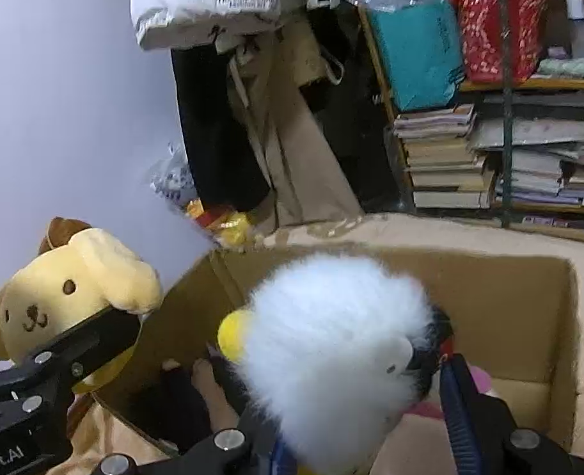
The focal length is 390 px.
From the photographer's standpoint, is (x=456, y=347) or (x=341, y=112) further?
(x=341, y=112)

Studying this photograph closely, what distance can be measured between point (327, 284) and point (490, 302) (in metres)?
0.146

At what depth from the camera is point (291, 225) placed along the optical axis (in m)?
1.145

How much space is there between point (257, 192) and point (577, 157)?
814 mm

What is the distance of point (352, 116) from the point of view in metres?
1.057

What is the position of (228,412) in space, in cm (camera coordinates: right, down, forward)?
(-4.5, 11.1, 23.7)

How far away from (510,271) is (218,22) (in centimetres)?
76.6

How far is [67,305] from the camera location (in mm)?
141

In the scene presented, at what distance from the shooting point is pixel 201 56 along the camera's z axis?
2.851ft

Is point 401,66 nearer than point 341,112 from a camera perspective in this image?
Yes

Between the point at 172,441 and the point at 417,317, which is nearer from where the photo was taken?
the point at 417,317

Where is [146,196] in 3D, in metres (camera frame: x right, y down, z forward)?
(-0.444, -0.126, 1.130)

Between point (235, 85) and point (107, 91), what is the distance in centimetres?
40.9

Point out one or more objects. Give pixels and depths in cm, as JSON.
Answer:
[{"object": "white fluffy toy", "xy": [328, 358], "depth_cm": 7.9}]

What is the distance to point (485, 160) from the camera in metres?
0.880

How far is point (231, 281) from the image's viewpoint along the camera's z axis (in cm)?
30.6

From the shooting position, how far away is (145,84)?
3.501ft

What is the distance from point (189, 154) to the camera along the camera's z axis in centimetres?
100.7
